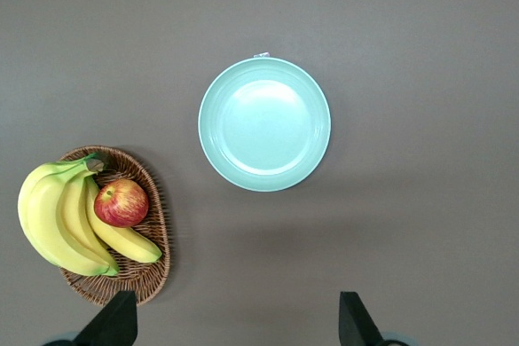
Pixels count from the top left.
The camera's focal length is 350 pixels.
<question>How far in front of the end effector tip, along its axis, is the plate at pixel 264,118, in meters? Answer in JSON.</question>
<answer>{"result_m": 0.373}</answer>
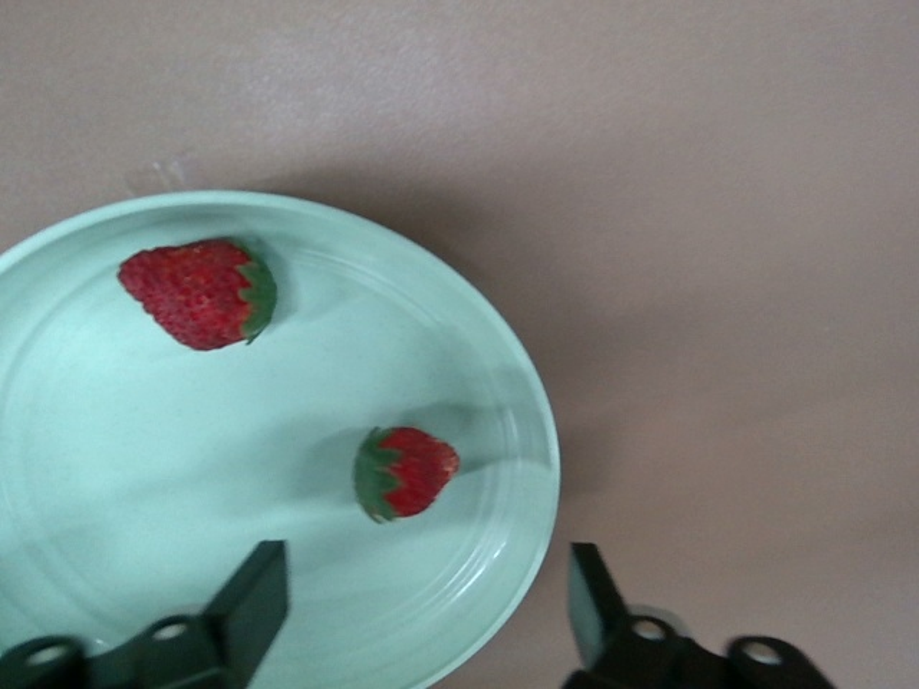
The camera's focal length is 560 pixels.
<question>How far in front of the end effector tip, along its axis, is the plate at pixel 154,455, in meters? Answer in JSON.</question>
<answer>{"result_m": 0.025}</answer>
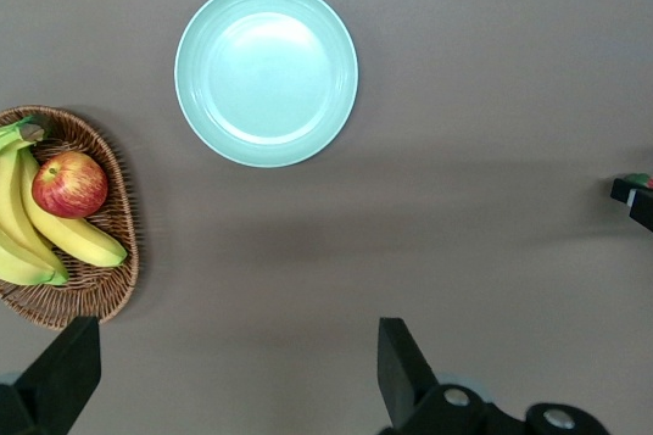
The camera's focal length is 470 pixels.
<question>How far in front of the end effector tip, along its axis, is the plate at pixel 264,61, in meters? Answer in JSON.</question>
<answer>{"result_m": 0.370}</answer>
